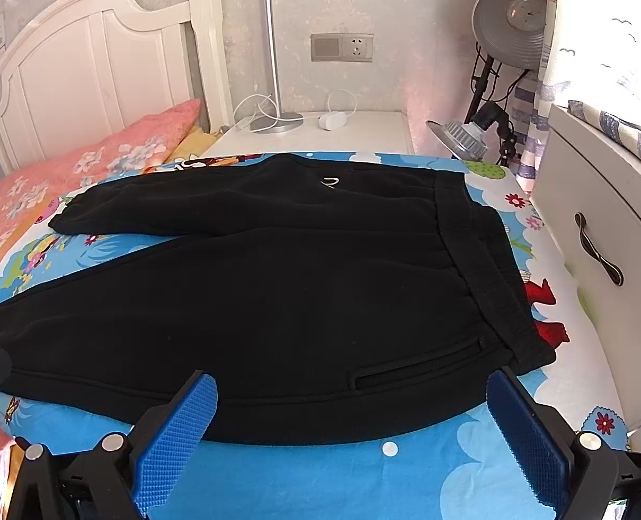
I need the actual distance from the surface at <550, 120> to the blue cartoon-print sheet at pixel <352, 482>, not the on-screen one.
540 mm
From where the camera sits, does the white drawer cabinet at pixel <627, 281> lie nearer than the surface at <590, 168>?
Yep
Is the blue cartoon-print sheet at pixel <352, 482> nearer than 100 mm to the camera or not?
Nope
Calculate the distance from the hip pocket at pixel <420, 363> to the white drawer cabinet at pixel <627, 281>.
244 mm
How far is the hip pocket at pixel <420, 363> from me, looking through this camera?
258 mm
